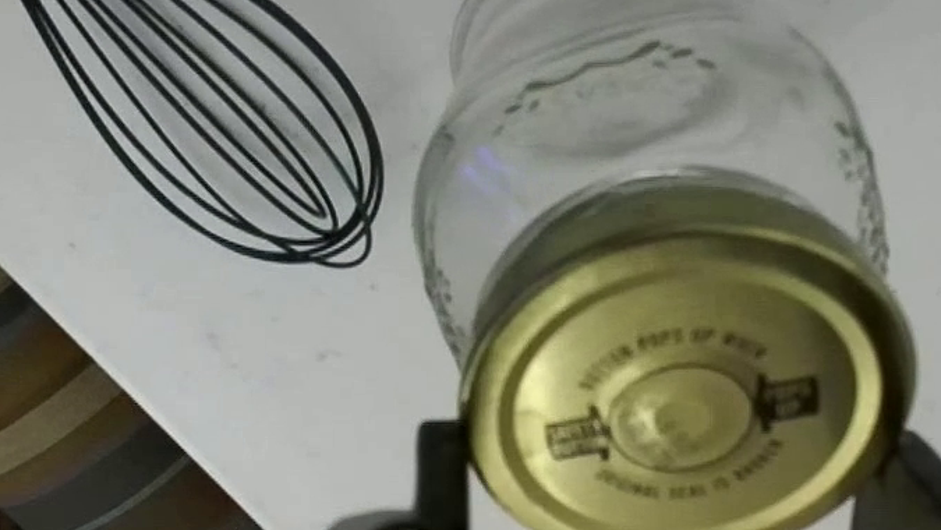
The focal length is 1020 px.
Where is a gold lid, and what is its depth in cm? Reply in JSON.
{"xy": [689, 378], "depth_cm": 15.0}
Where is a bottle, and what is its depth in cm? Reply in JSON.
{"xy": [651, 211], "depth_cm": 14.6}
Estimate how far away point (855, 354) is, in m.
0.15
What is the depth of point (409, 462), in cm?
38.4
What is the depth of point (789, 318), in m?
0.14
